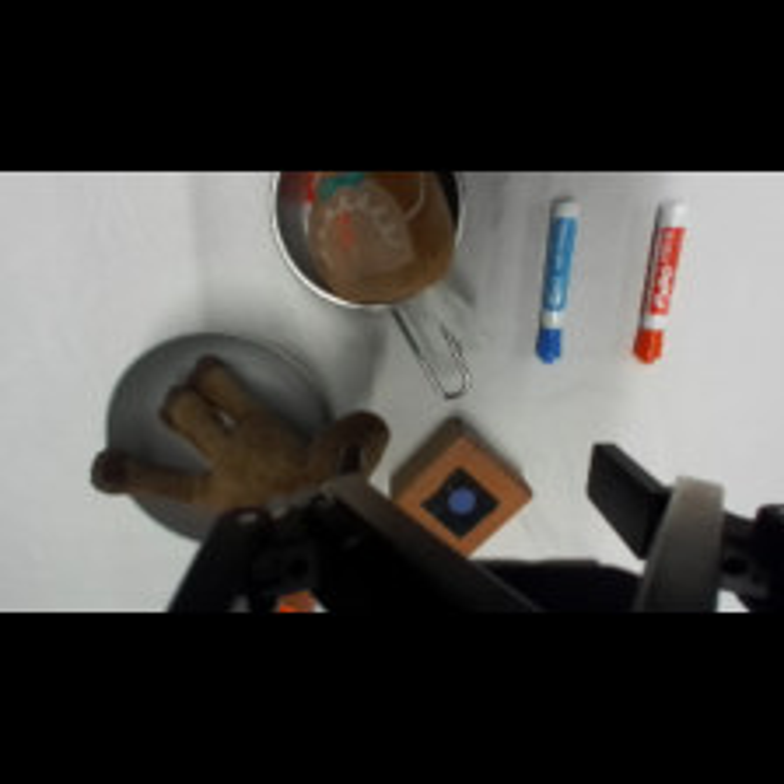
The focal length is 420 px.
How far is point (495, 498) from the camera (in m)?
0.36
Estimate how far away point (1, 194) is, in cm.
33.0
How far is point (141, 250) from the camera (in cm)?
34.1
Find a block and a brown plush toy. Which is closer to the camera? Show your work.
Block: at (456, 484), depth: about 35.8 cm
Brown plush toy: at (257, 460), depth: about 29.0 cm
Depths: 29.0 < 35.8
Closer: brown plush toy
